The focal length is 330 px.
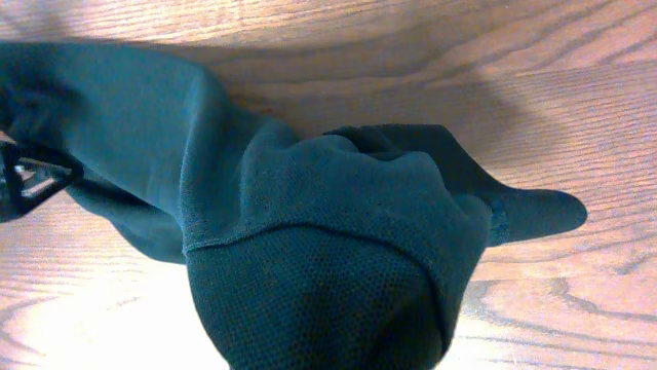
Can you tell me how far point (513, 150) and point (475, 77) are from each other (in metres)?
0.073

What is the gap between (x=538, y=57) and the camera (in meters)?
0.287

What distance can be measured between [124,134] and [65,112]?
8.2 cm

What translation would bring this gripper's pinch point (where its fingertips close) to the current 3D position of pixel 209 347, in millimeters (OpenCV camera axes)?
(-123, 140, 258)

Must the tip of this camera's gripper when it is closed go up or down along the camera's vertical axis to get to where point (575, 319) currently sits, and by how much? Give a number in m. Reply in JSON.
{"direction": "down", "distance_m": 0.086}

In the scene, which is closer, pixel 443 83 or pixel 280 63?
pixel 443 83

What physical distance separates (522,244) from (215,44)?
349 mm

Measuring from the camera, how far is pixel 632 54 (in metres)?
0.276

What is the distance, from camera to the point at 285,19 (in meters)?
0.321

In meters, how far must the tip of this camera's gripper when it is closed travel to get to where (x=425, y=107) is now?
0.252

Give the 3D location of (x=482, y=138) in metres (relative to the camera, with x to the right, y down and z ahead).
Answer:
(0.142, -0.040, 0.298)

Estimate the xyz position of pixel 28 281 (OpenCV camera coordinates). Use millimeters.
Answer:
(-348, 114, 387)

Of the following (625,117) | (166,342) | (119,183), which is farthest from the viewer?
(166,342)

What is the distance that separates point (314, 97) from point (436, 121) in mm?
116

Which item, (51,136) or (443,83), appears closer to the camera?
(443,83)

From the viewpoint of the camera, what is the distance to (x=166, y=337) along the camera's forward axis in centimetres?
36.0

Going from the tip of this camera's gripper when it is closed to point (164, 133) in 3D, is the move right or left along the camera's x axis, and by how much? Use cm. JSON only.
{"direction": "left", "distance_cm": 15.6}

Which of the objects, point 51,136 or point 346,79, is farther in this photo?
point 51,136

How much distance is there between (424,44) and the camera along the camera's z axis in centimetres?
30.2

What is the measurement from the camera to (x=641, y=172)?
27.9cm

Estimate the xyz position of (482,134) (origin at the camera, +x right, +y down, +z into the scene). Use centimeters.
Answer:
(14.1, -4.4, 29.8)

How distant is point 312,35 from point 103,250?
32.3 cm

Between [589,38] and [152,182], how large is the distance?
41.3cm

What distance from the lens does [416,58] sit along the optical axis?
11.95 inches

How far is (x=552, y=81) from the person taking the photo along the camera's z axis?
0.939 feet

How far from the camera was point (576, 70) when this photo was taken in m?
0.283

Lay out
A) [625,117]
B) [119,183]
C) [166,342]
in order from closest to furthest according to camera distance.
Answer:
[625,117], [119,183], [166,342]
